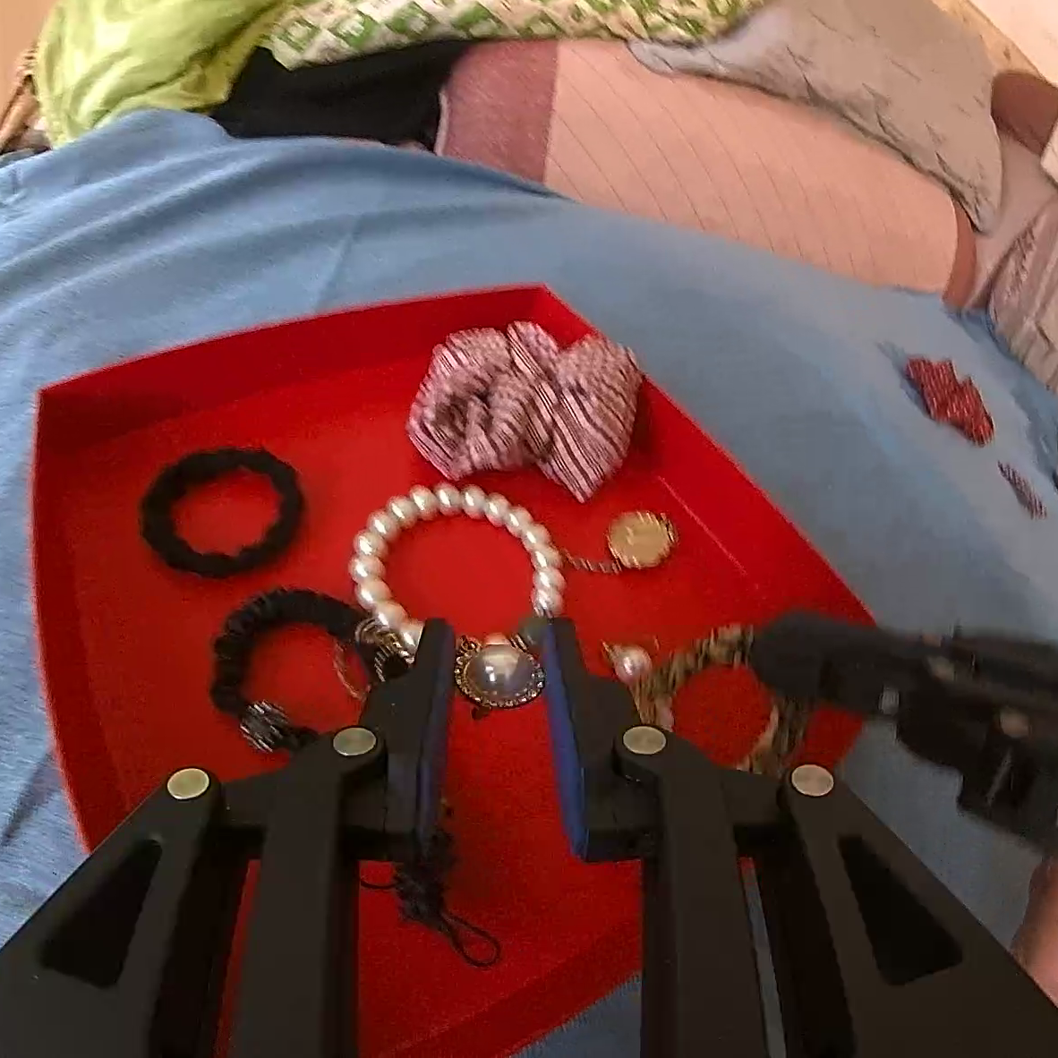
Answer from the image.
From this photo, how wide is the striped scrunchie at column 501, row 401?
Edge to edge, the striped scrunchie at column 501, row 401 spans 8.2cm.
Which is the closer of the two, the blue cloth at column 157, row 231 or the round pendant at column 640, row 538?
Comparing how far the blue cloth at column 157, row 231 and the round pendant at column 640, row 538 are from the camera, the nearer is the round pendant.
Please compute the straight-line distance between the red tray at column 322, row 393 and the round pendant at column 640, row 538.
The estimated distance from the round pendant at column 640, row 538 to the red tray at column 322, row 393 is 14.3cm.
